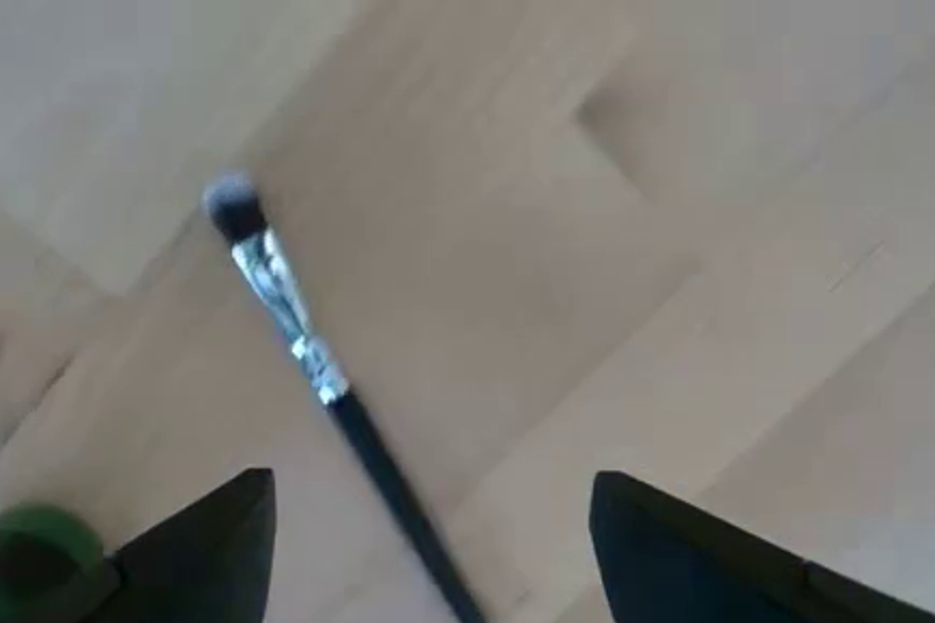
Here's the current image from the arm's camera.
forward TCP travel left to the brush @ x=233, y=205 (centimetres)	6.0
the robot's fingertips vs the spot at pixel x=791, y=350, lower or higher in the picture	lower
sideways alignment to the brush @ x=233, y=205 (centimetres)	left by 4.1
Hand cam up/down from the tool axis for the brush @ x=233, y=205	up
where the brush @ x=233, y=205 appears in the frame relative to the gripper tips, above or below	above
